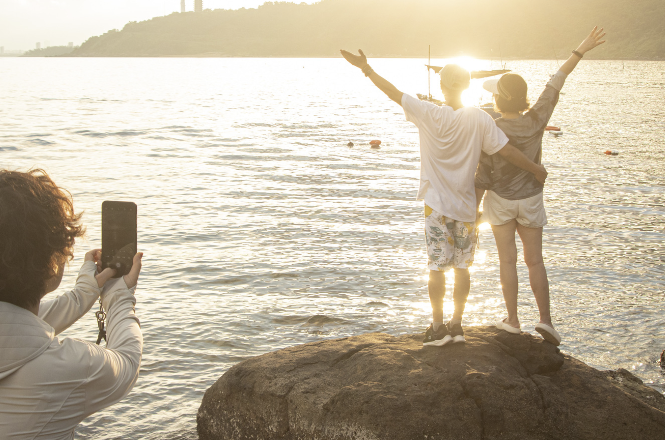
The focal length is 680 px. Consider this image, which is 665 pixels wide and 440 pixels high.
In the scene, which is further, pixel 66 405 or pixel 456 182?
pixel 456 182

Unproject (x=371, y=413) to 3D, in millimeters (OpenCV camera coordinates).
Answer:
(236, 1181, 4219)

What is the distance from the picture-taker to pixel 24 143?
25.9 m

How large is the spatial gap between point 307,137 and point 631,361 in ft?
72.6

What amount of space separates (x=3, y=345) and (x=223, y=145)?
24.1 m

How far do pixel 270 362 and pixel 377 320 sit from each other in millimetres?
3521

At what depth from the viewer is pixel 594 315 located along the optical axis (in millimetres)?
8663

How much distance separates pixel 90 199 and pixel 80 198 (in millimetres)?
233

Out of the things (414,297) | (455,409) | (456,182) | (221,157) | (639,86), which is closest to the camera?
(455,409)

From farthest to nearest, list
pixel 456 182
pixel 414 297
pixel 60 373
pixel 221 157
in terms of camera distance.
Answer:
1. pixel 221 157
2. pixel 414 297
3. pixel 456 182
4. pixel 60 373

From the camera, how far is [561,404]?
4622mm

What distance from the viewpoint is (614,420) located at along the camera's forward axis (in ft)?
14.9

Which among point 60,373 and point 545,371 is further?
point 545,371

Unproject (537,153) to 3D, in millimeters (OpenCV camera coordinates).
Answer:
(1600, -528, 5531)

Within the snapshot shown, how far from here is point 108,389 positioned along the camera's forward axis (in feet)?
7.55

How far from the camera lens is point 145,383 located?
6690 mm

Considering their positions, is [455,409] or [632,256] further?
[632,256]

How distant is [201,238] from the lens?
1217 centimetres

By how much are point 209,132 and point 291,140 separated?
492 centimetres

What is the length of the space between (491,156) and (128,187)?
1350cm

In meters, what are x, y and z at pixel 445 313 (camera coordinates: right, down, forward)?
(1.37, 1.14, 8.53)

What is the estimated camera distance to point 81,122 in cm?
3447

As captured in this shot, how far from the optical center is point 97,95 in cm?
5625
